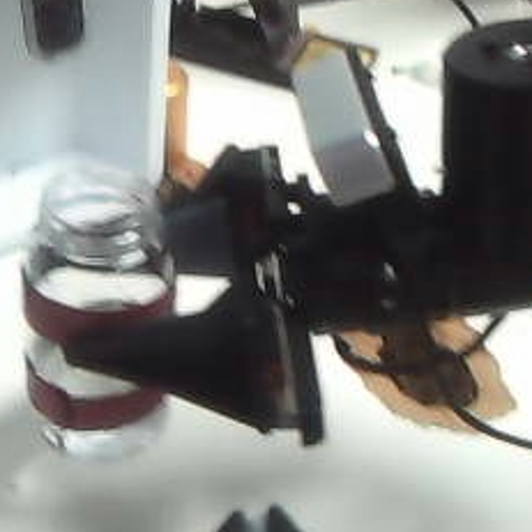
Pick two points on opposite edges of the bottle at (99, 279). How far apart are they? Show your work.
True size ≈ 13.1 cm
Endpoints: (99, 166), (99, 457)
Size in pixels = 457 - 166 = 291 px
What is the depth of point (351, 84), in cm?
36.1
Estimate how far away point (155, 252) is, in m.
0.413
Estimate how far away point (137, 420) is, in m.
0.454
